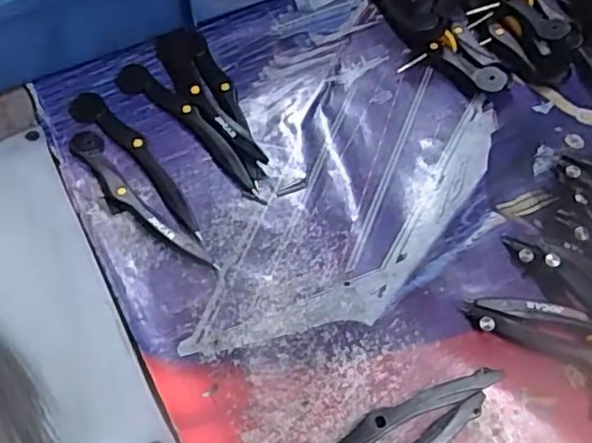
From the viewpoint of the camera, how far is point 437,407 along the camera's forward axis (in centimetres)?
29.5

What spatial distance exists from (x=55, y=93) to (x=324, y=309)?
0.21 m

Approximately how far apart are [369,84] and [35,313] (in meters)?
0.23

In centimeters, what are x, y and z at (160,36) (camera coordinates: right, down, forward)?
(-8.3, -11.4, 38.7)

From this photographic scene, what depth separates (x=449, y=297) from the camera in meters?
0.32

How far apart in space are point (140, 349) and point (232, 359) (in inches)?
1.77

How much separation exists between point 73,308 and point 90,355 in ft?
0.08

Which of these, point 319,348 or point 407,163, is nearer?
point 319,348

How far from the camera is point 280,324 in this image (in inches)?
12.44

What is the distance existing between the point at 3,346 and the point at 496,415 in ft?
0.78

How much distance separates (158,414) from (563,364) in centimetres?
19.5

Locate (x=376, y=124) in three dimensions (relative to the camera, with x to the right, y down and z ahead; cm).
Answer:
(4.8, -5.7, 37.1)

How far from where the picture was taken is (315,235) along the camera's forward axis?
33.8cm

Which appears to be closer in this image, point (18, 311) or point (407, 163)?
point (18, 311)

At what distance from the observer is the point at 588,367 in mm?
301

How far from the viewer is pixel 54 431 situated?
0.29 metres

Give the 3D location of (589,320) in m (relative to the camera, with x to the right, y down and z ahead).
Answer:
(0.142, 0.048, 0.304)

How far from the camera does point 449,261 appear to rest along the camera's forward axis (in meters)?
0.33

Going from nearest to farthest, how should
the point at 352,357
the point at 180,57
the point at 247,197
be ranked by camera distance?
the point at 352,357 < the point at 247,197 < the point at 180,57

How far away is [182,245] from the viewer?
0.33 m

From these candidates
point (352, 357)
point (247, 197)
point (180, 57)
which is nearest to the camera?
point (352, 357)

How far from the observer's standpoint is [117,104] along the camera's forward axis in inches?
14.74

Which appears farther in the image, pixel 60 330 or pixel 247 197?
pixel 247 197
